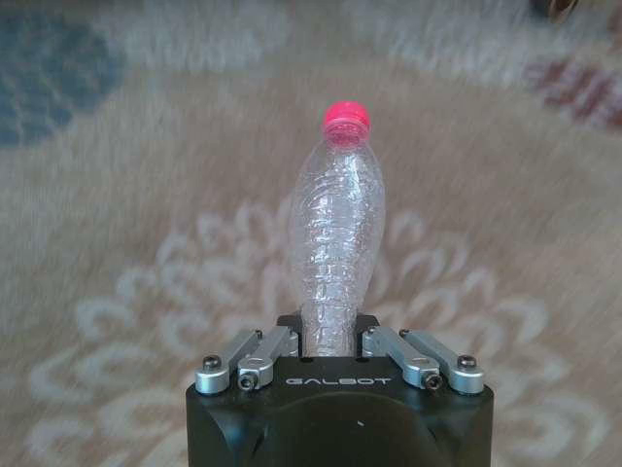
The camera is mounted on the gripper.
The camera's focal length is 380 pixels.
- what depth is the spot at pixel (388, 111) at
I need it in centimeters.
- Roughly 54.8 cm.
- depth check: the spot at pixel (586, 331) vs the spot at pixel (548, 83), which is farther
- The spot at pixel (548, 83).
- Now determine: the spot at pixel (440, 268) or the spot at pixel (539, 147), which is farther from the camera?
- The spot at pixel (539, 147).
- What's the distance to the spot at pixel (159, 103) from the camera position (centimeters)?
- Roughly 51.7 cm.
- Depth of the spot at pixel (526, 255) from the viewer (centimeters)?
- Roughly 40.6 cm.
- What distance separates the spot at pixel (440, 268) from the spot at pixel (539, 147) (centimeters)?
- Roughly 28.1 cm.
